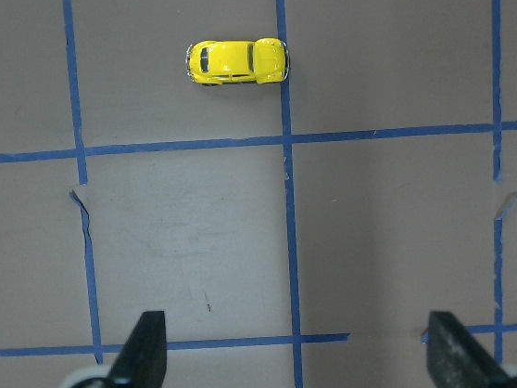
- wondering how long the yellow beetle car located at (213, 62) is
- ~111 millimeters
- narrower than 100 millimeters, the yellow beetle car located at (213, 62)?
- yes
